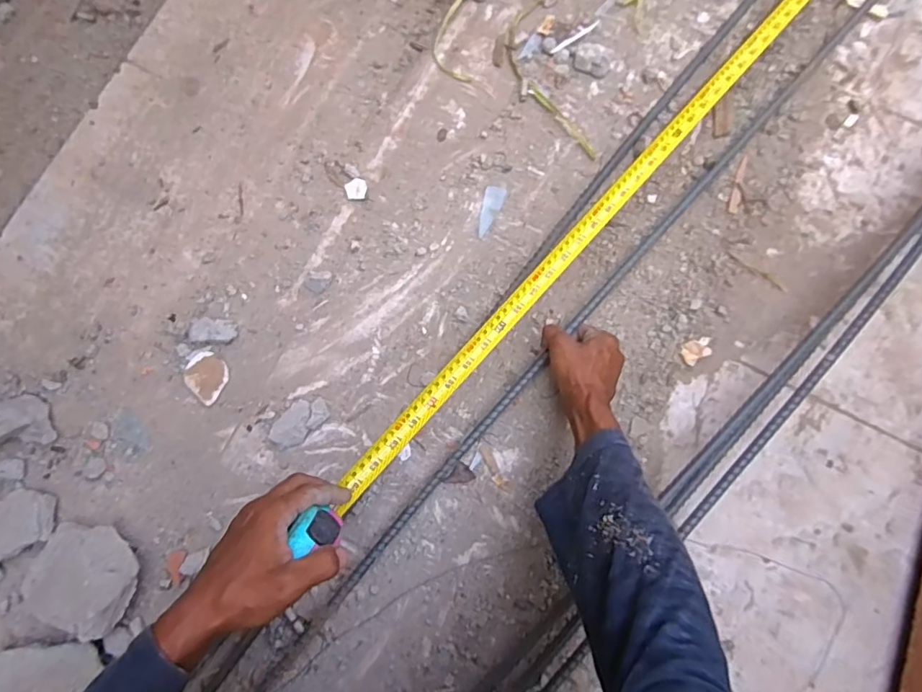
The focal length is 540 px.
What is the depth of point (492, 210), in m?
0.68
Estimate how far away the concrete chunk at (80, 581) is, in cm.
58.0
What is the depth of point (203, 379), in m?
0.64
